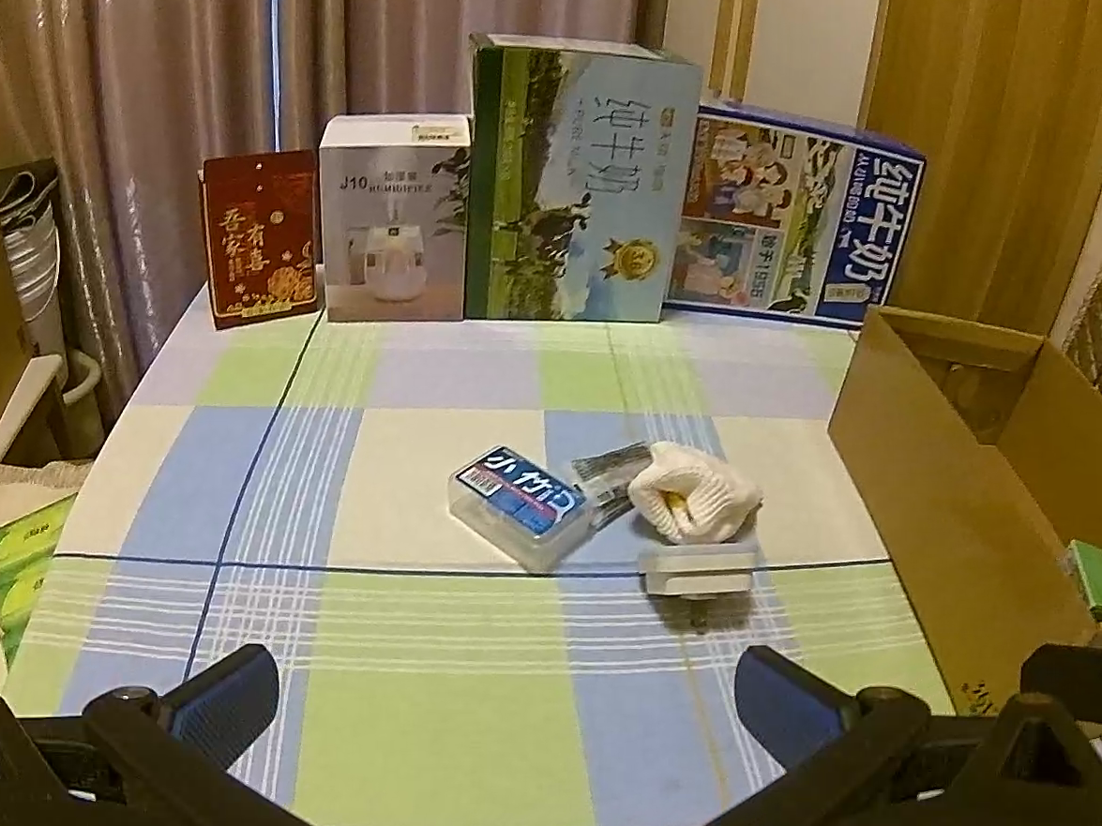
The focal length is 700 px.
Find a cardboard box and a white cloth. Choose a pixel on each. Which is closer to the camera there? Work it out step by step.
Cardboard box: at (960, 506), depth ≈ 37.5 cm
White cloth: at (690, 493), depth ≈ 44.7 cm
Compare the depths: 37.5 < 44.7
Closer: cardboard box
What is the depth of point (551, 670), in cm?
38.7
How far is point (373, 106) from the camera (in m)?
1.337
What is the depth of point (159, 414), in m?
0.537
